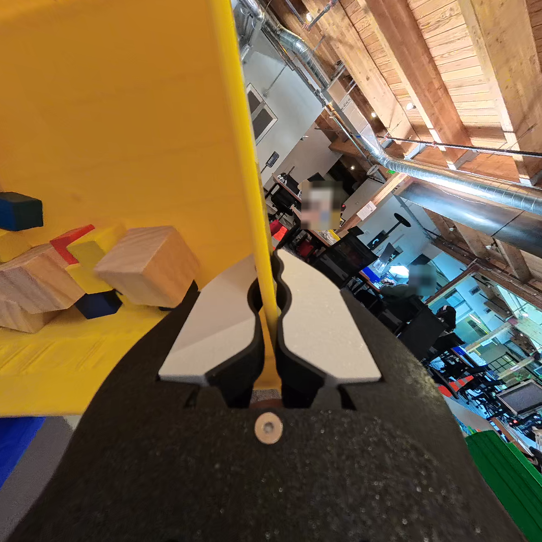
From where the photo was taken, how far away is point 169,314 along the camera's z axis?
83mm

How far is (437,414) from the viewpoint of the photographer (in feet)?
0.18

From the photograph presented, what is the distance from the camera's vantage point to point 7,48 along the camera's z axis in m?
0.13

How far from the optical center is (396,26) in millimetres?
2940

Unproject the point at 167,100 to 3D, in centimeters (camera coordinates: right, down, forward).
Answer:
(-6.2, -10.2, 13.6)

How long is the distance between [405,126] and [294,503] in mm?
6274

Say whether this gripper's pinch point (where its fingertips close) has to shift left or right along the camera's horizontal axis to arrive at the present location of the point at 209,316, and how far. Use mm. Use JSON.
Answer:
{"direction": "left", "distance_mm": 21}

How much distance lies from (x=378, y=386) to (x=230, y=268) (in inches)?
2.94

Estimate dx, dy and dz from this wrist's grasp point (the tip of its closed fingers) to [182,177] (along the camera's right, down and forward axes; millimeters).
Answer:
(-59, -54, 11)

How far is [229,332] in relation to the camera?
0.250 ft

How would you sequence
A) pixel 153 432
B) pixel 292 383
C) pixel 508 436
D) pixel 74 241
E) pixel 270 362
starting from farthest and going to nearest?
pixel 508 436
pixel 74 241
pixel 270 362
pixel 292 383
pixel 153 432

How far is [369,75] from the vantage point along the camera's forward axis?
419.6cm

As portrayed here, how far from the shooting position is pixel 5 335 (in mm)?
183

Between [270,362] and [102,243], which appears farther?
[102,243]

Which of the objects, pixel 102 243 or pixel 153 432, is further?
pixel 102 243

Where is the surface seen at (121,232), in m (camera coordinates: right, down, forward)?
(-0.110, -0.028, 0.168)

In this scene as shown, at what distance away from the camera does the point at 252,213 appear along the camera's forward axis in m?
0.08

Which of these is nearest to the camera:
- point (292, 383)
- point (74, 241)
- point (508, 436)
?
point (292, 383)

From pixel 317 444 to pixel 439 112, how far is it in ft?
16.67

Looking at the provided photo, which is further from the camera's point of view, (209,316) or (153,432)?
(209,316)

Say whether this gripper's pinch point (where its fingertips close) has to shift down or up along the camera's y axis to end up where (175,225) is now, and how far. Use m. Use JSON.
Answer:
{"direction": "up", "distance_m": 0.024}

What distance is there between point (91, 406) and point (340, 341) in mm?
70

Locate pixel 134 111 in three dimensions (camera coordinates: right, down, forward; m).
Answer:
(-0.083, -0.097, 0.139)

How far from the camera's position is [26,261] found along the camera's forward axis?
148 mm

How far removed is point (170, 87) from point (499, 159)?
17.444ft

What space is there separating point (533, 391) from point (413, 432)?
2943 mm

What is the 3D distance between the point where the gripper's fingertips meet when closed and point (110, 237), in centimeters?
11.4
